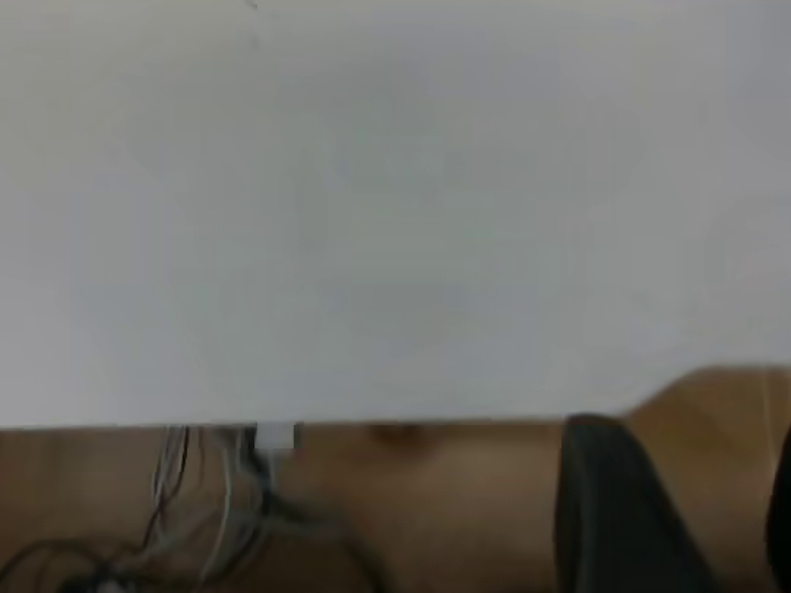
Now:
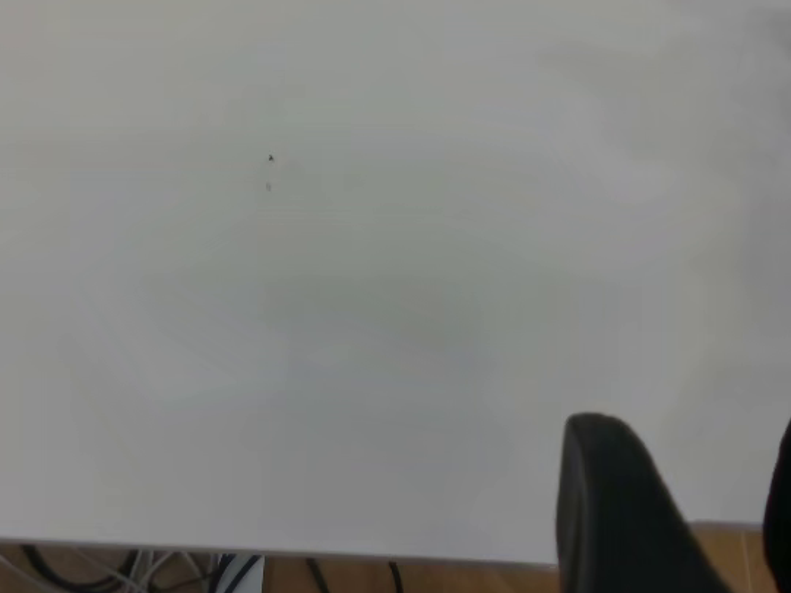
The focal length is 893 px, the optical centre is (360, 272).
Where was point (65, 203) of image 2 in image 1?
[38, 76]
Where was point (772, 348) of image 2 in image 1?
out of view
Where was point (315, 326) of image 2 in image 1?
[315, 191]
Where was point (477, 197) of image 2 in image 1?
[477, 32]
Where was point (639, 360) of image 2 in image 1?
[652, 200]
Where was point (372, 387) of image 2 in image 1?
[378, 251]
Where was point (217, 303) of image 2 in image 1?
[212, 174]
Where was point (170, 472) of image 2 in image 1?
[187, 351]
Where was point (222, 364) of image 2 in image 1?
[225, 239]
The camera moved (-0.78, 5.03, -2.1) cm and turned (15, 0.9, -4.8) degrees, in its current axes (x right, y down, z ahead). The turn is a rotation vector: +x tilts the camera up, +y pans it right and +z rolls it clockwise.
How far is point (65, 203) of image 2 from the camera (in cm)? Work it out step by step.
In image 1: (38, 76)
Lens distortion: small
Corrected for the turn = (38, 76) rotated by (-15, -0.9, 4.8) degrees = (38, 286)
Disparity in y = 286 − 203 = 83 px
Pixels from centre = 286 − 272 = 14 px
Depth = (focal length × move down − pixels from centre × move ahead) / disparity = (893 × 5.03 − 14 × (-2.1)) / 83 = (4491.79 − (-29.4)) / 83 = 4521.19 / 83 = 54.5 cm
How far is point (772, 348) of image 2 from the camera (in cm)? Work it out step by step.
In image 1: out of view, so can't triangulate
Depth ≈ 49.1 cm
